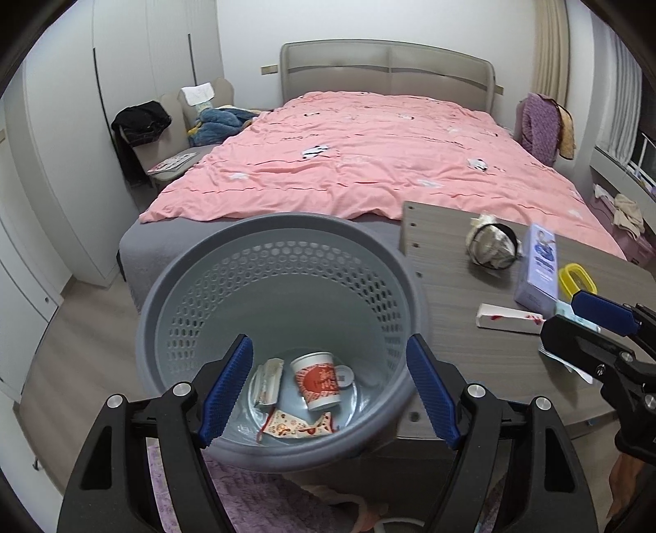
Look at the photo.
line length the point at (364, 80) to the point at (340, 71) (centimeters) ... 21.9
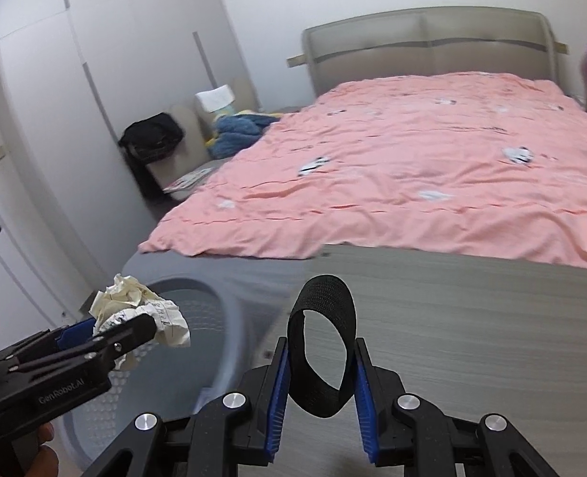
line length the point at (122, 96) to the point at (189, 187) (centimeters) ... 86.0
